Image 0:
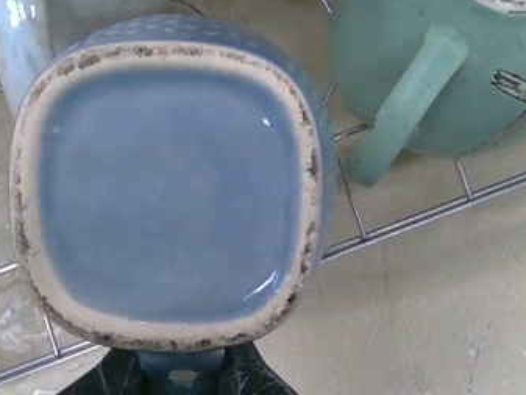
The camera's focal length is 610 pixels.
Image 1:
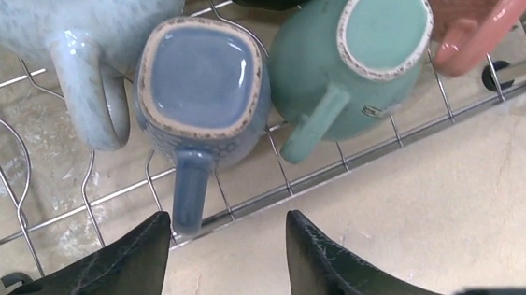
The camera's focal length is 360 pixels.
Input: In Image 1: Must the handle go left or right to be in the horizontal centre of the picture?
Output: right
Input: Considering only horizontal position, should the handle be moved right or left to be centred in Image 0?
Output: left
